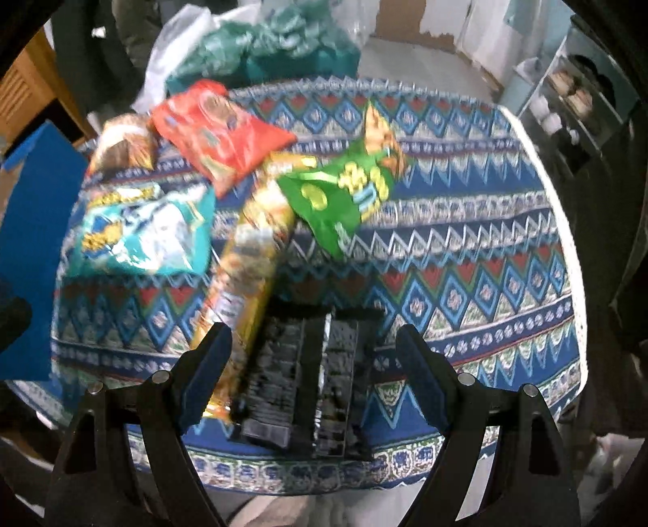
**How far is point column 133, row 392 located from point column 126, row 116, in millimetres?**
278 millimetres

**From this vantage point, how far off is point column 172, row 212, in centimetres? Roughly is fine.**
19 centimetres

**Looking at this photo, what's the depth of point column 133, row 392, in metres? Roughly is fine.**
0.06 metres

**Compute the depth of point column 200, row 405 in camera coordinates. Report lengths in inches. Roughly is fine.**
3 inches

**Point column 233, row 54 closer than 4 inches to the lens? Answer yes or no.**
No

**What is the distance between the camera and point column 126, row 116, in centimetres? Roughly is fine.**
18 centimetres

